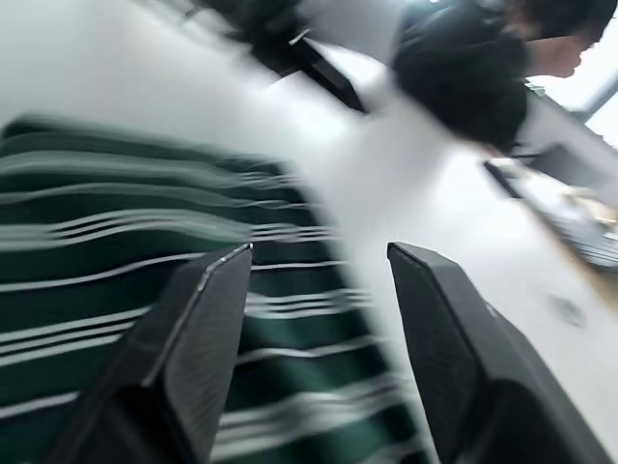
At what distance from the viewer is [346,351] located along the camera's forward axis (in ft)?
0.513

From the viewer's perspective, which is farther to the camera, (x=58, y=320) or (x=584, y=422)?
(x=58, y=320)

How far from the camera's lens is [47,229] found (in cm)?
13.5

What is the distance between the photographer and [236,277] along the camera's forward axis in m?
0.085

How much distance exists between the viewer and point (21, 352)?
4.19 inches

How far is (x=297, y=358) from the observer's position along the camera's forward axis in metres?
0.140

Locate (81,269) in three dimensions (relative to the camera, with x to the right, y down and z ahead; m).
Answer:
(-0.103, 0.011, 0.131)

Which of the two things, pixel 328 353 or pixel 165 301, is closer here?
pixel 165 301

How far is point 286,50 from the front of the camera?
0.790 ft

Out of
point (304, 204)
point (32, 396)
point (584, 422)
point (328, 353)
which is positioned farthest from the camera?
point (304, 204)

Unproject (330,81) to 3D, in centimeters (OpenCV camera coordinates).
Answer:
(1.5, -14.0, 25.5)

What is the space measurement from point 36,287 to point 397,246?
0.145 m

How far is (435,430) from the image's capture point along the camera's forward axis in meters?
0.067

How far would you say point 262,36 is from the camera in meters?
0.236

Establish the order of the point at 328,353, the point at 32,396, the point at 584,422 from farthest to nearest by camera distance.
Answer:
1. the point at 328,353
2. the point at 32,396
3. the point at 584,422

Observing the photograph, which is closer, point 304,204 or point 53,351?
point 53,351

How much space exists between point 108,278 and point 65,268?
0.018 m

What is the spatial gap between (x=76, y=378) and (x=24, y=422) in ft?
0.060

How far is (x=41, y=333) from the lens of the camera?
11.2 cm

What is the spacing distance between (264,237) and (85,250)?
0.301 feet

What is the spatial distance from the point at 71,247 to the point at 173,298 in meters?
0.110

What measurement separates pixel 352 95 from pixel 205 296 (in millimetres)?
252

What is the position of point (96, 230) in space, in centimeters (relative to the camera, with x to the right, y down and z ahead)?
(-10.6, -0.6, 14.3)
